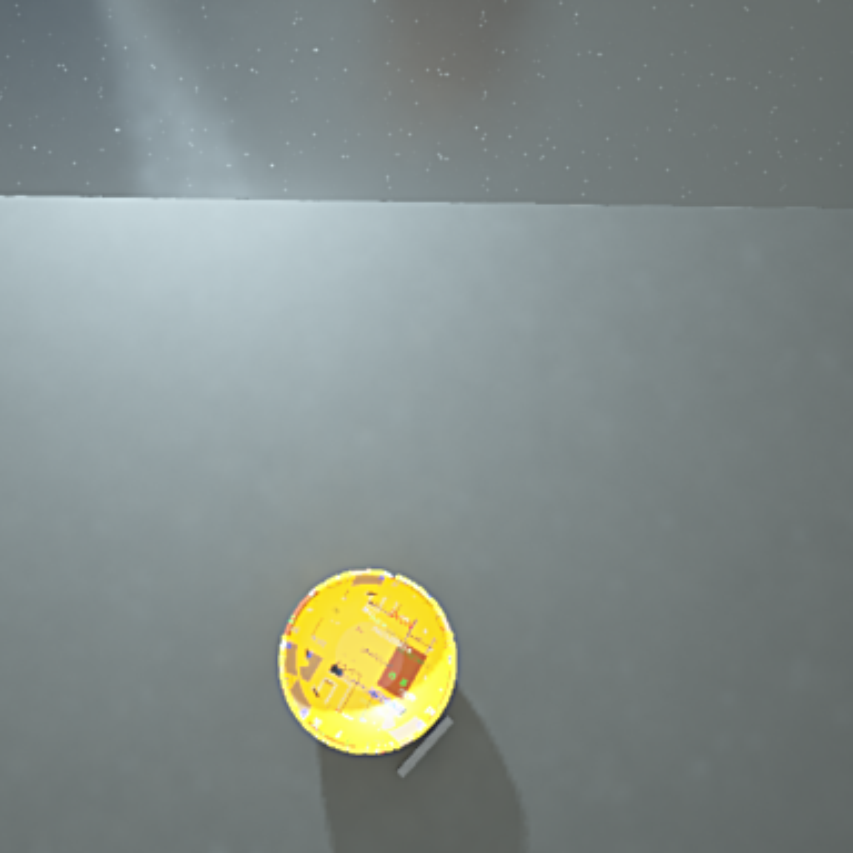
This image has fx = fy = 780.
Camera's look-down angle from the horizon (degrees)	75
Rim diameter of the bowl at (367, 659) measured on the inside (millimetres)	162
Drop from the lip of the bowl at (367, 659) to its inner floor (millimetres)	73
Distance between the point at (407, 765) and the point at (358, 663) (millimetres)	111
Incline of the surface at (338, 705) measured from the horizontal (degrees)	43
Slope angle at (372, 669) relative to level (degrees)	0
